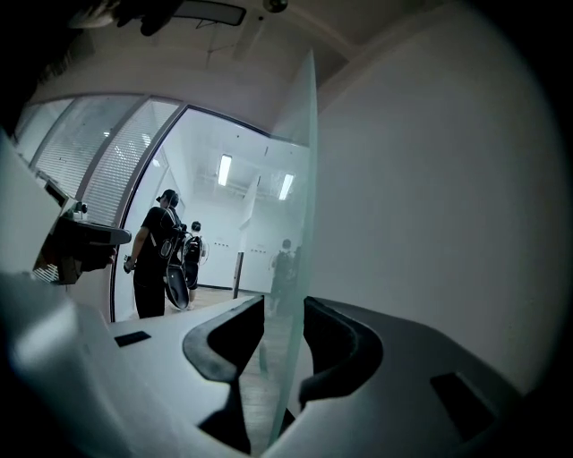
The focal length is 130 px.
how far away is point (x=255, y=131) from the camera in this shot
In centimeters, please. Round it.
115 centimeters
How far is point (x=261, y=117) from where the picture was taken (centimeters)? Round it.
114 centimeters
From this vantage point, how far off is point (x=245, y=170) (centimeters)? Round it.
355 centimeters
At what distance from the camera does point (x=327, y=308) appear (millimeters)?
74 millimeters
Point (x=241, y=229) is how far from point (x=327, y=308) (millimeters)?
4483 millimeters
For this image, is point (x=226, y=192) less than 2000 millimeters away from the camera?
No
